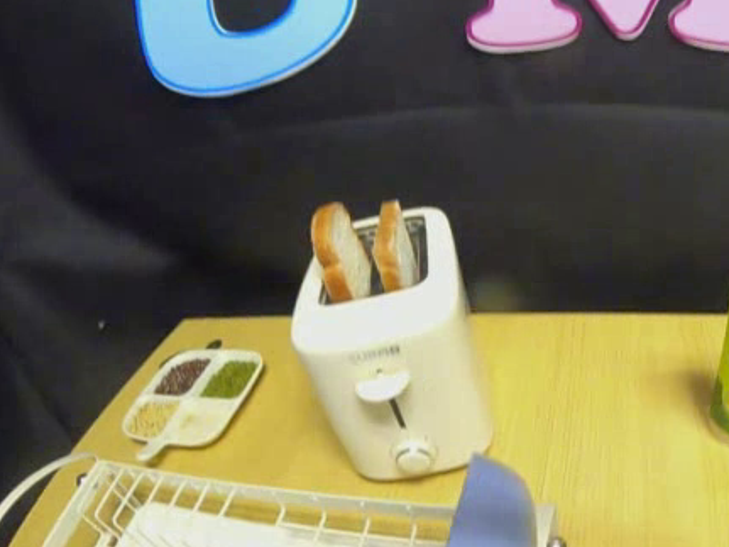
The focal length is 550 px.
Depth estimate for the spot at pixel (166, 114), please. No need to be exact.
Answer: Its depth is about 25 inches.
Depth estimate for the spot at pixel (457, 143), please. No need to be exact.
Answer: Its depth is about 22 inches.
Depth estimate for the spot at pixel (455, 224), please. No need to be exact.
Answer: Its depth is about 24 inches.
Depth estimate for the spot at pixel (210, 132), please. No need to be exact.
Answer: Its depth is about 25 inches.
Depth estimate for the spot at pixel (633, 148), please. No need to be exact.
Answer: Its depth is about 20 inches.
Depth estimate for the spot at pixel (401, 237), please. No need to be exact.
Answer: Its depth is about 17 inches.
